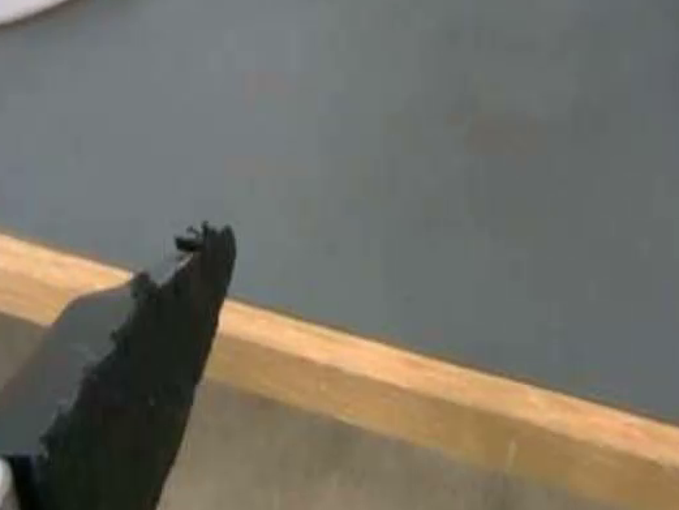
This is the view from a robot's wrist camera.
Please compute the straight-line distance between pixel (561, 369) and pixel (623, 406). Measure in cm. -> Roughly 2.4 cm.
At what distance from the camera does pixel (282, 255) appear? Measure in cm. -> Roughly 27.4 cm.
How far would I have to move to get from pixel (235, 461) to pixel (650, 24) in a straight line? Measure in cm. -> Roughly 96.1 cm.
For my depth test, please say which of pixel (671, 271) and pixel (235, 461) is the farther object. -> Pixel (235, 461).
How much more remote from the camera is pixel (650, 24) than pixel (35, 247)? Measure in cm. -> Roughly 7.6 cm.
